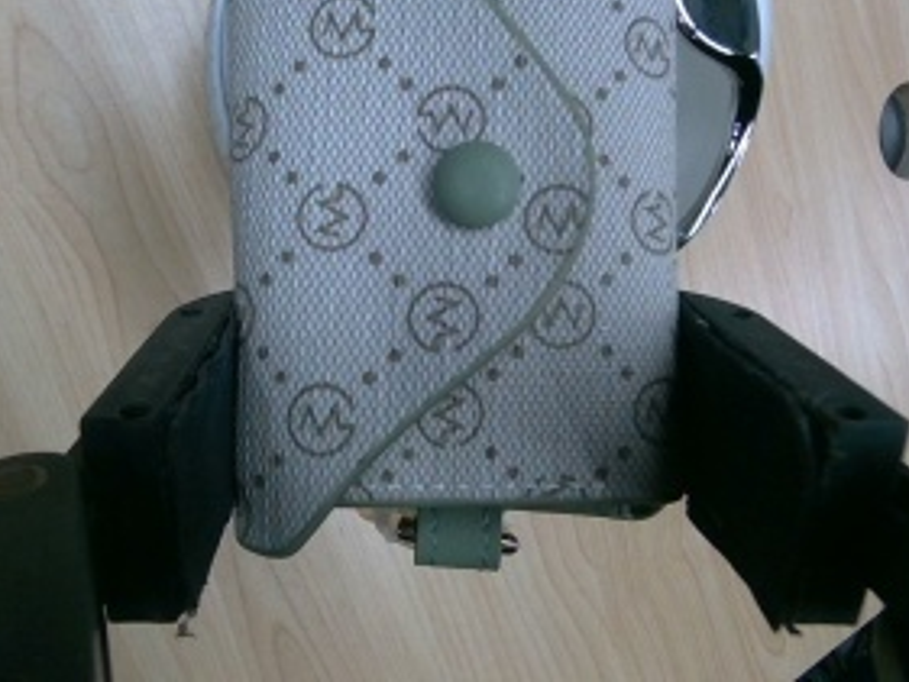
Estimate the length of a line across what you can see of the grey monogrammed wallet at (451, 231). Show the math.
Actual span ≈ 5.3 cm
Edge pixels: (237, 231), (674, 231)
Span in pixels = 674 − 237 = 437 px
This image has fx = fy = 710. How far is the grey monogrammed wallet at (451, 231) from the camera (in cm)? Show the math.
Distance from the camera = focal length × actual span ÷ span in pixels = 710 × 5.3 ÷ 437 = 8.6 cm
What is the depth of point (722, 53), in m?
0.154
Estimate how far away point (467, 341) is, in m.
0.085
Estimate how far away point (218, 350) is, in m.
0.080
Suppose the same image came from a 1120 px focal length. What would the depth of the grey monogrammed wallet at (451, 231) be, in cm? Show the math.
Distance from the camera = focal length × actual span ÷ span in pixels = 1120 × 5.3 ÷ 437 = 13.6 cm
